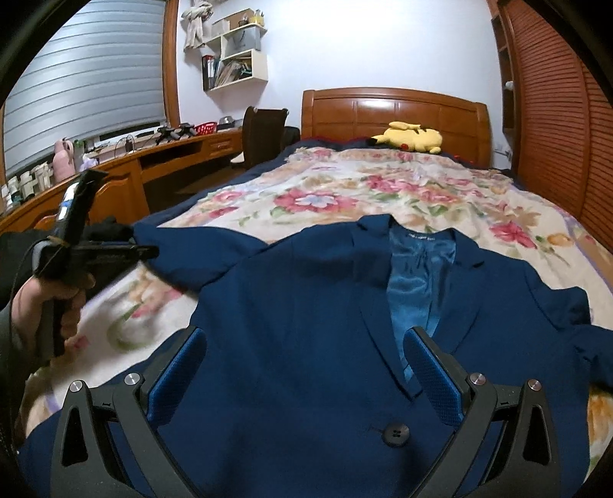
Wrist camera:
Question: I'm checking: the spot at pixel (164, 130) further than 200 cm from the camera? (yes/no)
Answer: no

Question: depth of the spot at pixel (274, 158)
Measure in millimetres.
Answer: 1301

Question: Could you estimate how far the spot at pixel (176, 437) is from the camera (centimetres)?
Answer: 12.0

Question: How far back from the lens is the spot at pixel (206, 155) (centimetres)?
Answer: 130.0

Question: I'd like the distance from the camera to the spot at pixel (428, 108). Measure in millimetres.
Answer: 1181

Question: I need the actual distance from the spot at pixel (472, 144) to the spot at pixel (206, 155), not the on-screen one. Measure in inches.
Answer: 67.7

